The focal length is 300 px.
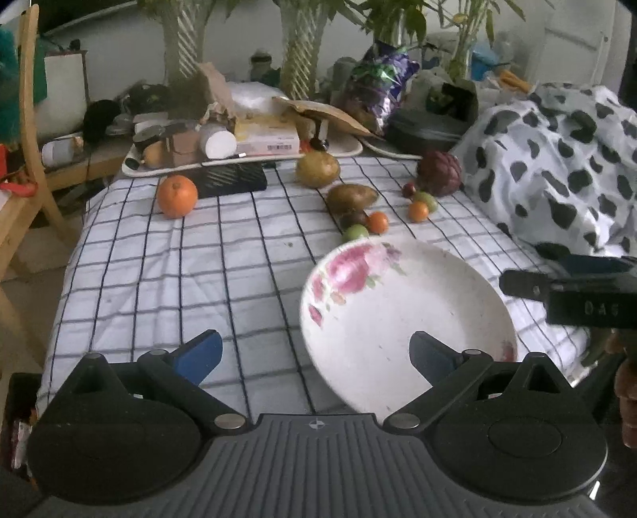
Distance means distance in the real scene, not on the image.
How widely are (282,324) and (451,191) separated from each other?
34.3 cm

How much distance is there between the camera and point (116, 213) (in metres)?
0.332

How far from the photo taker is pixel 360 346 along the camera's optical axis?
0.239 metres

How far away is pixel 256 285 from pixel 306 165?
0.191 meters

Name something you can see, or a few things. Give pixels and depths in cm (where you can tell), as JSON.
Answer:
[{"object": "purple artichoke-like fruit", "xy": [439, 172], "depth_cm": 40.6}, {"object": "black-spotted white blanket", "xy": [557, 167], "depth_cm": 42.9}, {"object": "wooden chair", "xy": [32, 140]}, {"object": "orange", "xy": [176, 196], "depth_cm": 31.3}, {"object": "black case", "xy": [426, 130], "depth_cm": 48.1}, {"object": "cluttered tray", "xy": [239, 159], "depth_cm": 42.6}]

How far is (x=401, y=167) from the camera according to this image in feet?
1.638

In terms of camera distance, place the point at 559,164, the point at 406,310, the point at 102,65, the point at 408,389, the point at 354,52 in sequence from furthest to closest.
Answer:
1. the point at 354,52
2. the point at 102,65
3. the point at 559,164
4. the point at 406,310
5. the point at 408,389

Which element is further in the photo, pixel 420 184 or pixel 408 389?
pixel 420 184

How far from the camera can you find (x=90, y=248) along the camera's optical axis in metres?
0.285

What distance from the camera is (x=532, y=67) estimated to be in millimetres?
829

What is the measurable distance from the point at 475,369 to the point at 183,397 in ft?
0.282

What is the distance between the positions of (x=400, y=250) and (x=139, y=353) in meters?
0.271

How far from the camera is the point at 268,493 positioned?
40mm

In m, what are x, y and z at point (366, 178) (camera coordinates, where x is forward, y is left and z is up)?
(0.455, -0.080, 0.138)

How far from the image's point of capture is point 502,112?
0.436 m

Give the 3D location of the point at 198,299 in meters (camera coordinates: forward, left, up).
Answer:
(0.261, 0.110, -0.032)

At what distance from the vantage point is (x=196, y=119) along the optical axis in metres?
0.512

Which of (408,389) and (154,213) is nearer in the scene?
(408,389)
